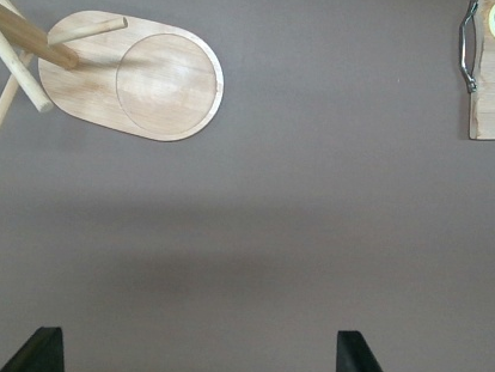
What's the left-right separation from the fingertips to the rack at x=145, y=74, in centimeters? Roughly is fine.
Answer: Left: 9 centimeters.
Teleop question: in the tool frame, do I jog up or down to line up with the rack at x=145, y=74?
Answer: Up.
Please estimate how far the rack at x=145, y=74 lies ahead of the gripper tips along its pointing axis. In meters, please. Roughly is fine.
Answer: 0.40 meters.
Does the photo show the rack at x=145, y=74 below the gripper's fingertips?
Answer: No.
